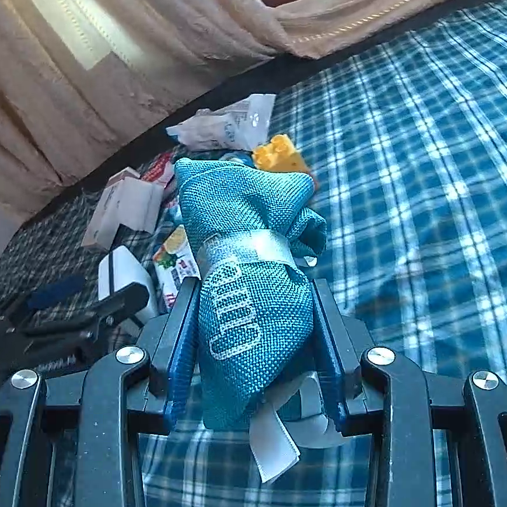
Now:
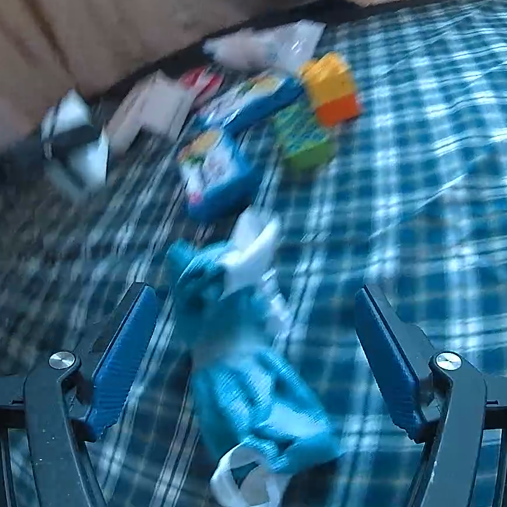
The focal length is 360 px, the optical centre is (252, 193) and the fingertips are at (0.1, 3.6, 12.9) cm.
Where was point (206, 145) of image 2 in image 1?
[178, 243]
